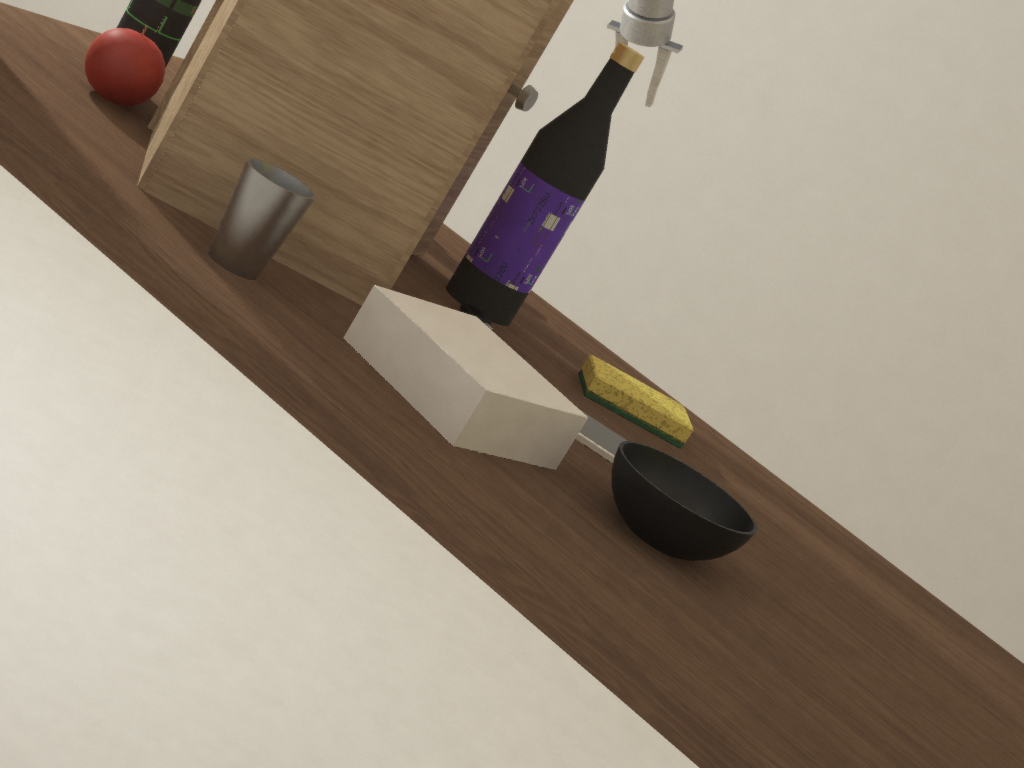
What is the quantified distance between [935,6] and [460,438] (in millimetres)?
3347

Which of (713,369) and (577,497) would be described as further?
(713,369)

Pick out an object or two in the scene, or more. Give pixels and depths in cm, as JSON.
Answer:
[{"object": "sponge", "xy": [635, 401], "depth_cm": 196.8}, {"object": "bowl", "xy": [669, 516], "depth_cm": 159.4}]

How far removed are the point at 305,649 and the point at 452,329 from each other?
5.695 feet

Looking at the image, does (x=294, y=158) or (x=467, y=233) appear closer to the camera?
(x=294, y=158)

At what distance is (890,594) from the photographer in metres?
1.926

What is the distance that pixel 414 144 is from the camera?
1769 millimetres

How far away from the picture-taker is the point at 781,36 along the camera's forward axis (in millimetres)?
4750

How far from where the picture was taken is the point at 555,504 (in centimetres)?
159.6

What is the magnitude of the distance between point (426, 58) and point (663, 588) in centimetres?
51.5

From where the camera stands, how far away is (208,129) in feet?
5.725

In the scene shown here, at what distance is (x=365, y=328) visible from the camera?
1.670 metres

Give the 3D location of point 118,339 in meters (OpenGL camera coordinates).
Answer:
(-0.811, 0.092, -4.164)

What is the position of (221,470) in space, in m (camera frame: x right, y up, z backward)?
(-0.550, -0.164, -3.827)

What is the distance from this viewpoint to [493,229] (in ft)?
6.605

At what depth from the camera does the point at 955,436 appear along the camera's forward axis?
15.484ft

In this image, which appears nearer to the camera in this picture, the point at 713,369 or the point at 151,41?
the point at 151,41

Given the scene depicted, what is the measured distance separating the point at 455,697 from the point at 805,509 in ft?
5.061
